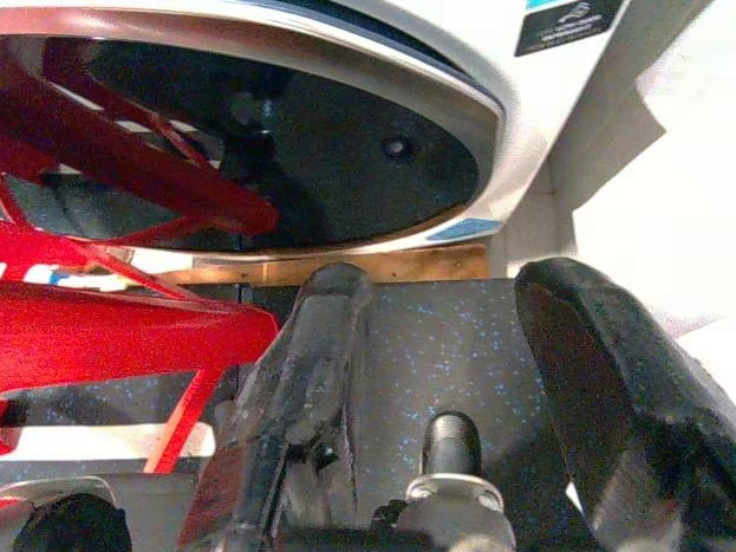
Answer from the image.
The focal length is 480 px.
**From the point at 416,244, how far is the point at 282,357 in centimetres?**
63.7 centimetres

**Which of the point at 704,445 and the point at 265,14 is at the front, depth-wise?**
the point at 704,445

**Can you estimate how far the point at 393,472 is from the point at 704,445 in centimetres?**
62.6 centimetres

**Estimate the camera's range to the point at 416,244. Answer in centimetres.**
69.6 centimetres

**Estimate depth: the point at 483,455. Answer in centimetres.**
61.6 centimetres

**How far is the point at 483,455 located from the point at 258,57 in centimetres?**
55.8 centimetres

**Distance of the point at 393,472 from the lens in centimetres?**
63.3 centimetres

